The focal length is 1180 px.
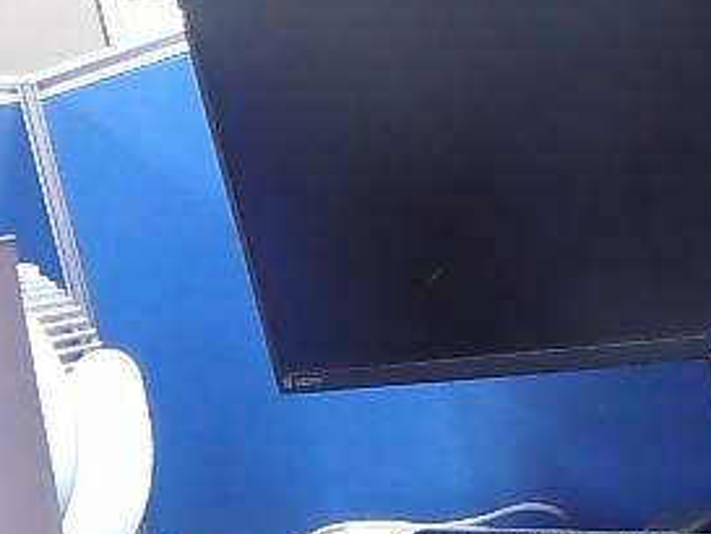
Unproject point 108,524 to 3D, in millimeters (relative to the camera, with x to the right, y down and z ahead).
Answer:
(-164, 173, 806)

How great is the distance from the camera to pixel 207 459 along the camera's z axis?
3.319 ft

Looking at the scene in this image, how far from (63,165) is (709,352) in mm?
676

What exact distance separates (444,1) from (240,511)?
1.801 ft

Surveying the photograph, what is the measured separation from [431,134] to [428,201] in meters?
0.036

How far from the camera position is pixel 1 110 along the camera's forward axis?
1058mm

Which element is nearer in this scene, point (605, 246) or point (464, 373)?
point (605, 246)

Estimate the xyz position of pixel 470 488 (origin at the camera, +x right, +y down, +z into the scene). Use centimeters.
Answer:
(8.0, 15.6, 82.3)

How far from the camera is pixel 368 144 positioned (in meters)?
0.634

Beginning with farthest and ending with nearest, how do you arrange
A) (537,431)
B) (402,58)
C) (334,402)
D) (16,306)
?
(334,402)
(537,431)
(402,58)
(16,306)

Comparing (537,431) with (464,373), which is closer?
(464,373)

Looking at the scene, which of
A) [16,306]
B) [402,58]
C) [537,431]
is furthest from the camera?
[537,431]

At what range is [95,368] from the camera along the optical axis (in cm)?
81.2

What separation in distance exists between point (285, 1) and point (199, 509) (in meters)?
0.533

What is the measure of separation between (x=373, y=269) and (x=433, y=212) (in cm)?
5.5

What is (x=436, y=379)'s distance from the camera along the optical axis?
2.119ft

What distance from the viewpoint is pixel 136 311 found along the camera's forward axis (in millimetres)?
1033

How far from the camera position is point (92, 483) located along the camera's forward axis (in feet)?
2.608

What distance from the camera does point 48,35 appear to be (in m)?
2.334

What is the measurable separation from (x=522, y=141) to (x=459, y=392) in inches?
10.90

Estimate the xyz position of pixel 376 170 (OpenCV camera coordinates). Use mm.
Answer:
(11, -51, 635)

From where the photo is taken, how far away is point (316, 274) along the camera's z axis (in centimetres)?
67.9

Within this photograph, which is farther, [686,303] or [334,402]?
[334,402]
